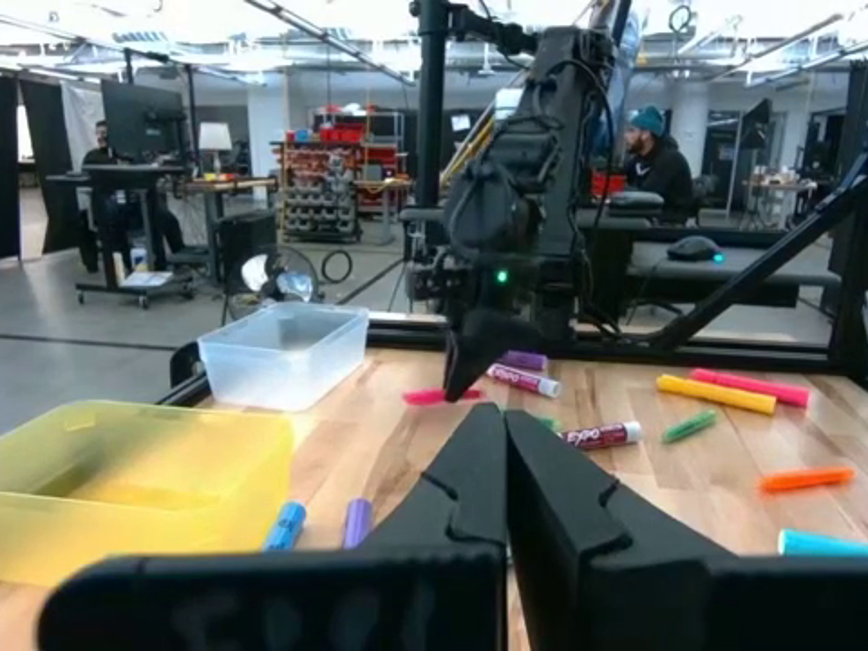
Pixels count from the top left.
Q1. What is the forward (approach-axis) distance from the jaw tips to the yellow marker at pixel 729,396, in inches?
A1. 13.3 in more.

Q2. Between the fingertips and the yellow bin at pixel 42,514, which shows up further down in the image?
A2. In the image, the yellow bin at pixel 42,514 appears further down.

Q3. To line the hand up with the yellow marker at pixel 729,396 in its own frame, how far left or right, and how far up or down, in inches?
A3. In the gripper's own frame, pointing the fingers straight at the yellow marker at pixel 729,396 calls for a shift of 8.5 in right and 6.3 in down.

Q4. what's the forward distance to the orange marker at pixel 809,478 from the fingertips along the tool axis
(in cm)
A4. About 23.0 cm along the axis.

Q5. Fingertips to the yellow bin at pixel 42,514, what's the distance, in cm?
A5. Roughly 30.8 cm.

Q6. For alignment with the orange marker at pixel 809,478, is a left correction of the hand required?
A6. no

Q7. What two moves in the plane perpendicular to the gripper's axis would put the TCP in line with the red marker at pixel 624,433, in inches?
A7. Aligning the claw with the red marker at pixel 624,433 in the gripper frame takes 4.4 in right and 6.3 in down.

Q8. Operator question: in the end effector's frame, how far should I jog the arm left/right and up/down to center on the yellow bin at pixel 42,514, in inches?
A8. The alignment correction needed for the yellow bin at pixel 42,514 in the end effector's frame is 8.9 in left and 5.5 in down.

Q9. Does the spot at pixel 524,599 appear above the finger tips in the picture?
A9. No.

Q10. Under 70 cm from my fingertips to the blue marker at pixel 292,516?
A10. yes

